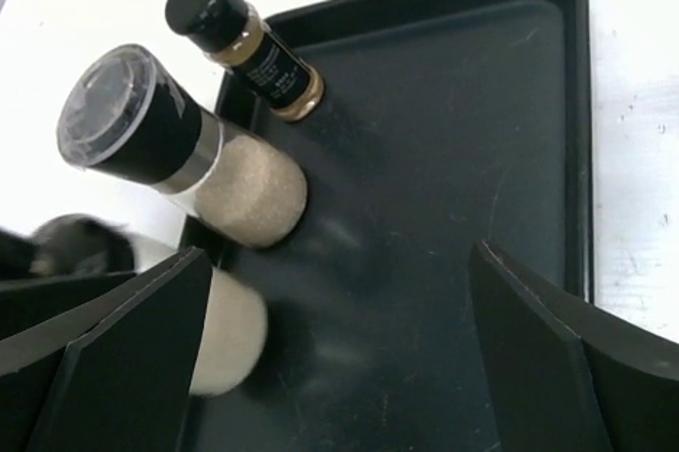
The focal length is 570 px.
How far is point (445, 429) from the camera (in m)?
0.258
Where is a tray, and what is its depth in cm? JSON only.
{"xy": [446, 139], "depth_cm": 32.0}
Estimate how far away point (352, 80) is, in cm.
37.2
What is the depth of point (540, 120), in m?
0.296
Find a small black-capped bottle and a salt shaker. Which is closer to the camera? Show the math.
Small black-capped bottle: pixel (204, 12), depth: about 29.8 cm
Salt shaker: pixel (131, 125), depth: about 24.6 cm
Depths: 24.6 < 29.8
Closer to the camera: salt shaker
